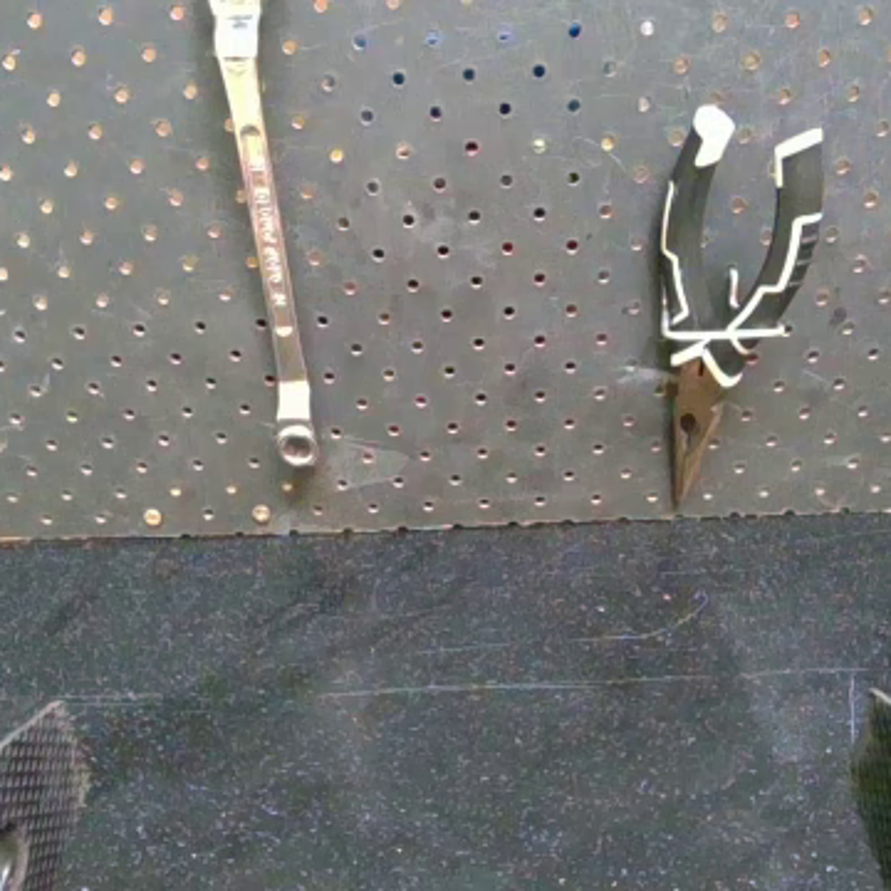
Seen from the camera, the pliers seen at <714, 330> lies at a depth of 32.1 centimetres.
The pliers seen at <714, 330> is positioned to the gripper's right.
